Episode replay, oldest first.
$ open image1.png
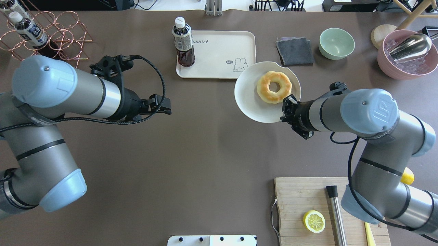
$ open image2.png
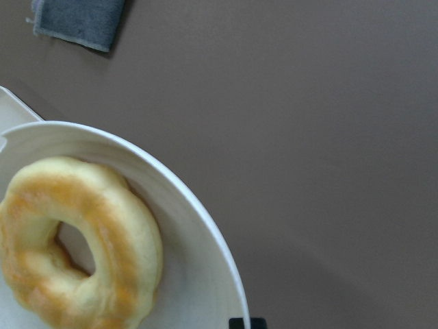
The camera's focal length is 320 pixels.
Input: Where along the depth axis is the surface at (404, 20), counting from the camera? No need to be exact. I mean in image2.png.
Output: 9 in.
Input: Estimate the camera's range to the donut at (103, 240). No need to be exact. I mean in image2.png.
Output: 7 in.
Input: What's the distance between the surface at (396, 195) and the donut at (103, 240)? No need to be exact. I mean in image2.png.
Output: 8 in.
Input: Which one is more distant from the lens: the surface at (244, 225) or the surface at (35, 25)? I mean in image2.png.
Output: The surface at (35, 25).
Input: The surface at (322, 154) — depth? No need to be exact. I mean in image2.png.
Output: 10 in.
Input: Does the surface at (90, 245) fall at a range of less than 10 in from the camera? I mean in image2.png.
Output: Yes.
